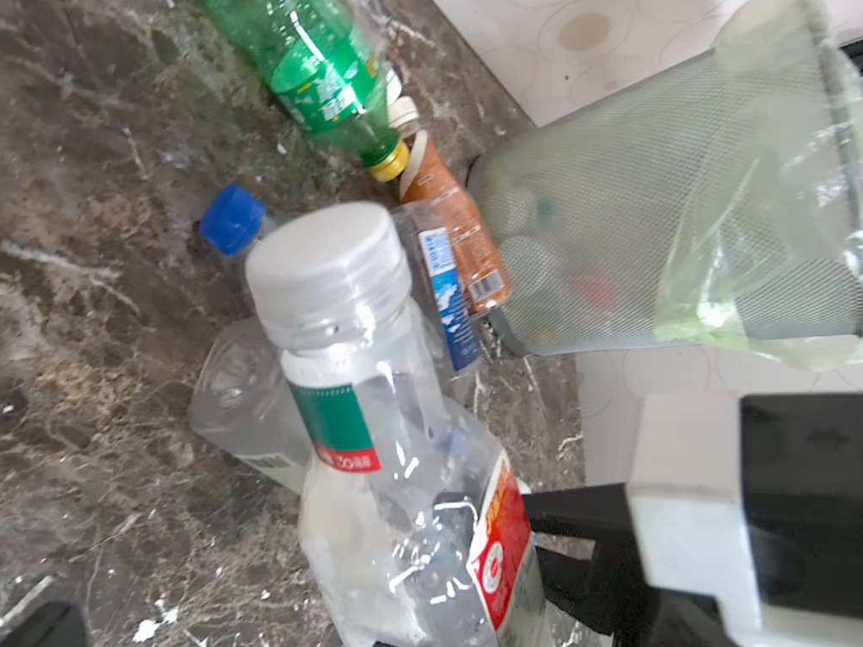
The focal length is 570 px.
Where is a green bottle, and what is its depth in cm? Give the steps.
Position in the image: (278, 11)
Opposite edges: (266, 82), (357, 25)
Size in pixels = sqrt((357 - 266)^2 + (82 - 25)^2) = 107 px
True size ≈ 6.0 cm
Depth = focal length * true size / size in pixels = 570 * 6.0 / 107 = 32.0 cm
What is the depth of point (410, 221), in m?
0.38
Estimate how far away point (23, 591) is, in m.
0.21
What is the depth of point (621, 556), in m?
0.19
